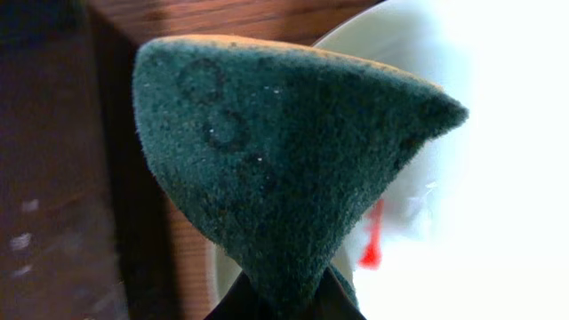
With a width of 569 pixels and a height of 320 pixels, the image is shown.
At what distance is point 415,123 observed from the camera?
61mm

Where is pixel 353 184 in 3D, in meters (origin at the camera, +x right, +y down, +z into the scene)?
(0.014, 0.005, 0.060)

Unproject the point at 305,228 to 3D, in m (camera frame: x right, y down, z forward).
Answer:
(0.004, 0.014, 0.061)

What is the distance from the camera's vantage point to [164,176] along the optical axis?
64 mm

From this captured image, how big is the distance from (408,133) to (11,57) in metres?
0.20

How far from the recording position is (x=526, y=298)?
0.391 feet

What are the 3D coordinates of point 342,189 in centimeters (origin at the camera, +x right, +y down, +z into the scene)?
(1.2, 0.6, 6.0)

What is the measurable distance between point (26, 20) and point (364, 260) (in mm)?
197

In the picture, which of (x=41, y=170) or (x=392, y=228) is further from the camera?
(x=41, y=170)

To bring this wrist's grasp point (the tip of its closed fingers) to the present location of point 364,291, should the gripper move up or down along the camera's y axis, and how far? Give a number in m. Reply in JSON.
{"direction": "down", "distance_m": 0.024}

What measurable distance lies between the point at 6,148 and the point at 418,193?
0.21m

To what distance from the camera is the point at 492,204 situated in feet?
0.39

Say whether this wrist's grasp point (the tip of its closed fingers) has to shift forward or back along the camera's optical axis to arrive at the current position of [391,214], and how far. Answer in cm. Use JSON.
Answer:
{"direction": "forward", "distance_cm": 2.9}

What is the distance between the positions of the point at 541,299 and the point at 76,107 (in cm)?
23.0

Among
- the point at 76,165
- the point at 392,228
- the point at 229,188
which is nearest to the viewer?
the point at 229,188

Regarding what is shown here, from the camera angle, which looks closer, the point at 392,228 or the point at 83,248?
the point at 392,228

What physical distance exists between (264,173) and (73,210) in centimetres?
14.5

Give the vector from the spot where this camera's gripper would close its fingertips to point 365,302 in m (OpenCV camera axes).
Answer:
(0.036, 0.030, 0.032)

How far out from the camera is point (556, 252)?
11.6 centimetres

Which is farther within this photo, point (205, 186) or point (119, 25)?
point (119, 25)

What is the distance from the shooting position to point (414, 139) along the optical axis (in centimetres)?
6.3

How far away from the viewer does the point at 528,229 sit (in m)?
0.12

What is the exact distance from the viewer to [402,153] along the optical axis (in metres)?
0.06

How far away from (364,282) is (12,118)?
198 millimetres

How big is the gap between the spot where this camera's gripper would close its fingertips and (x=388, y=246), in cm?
5.7

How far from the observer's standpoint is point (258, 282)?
6.7 cm

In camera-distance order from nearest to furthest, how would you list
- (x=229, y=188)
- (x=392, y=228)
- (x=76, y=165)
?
(x=229, y=188), (x=392, y=228), (x=76, y=165)
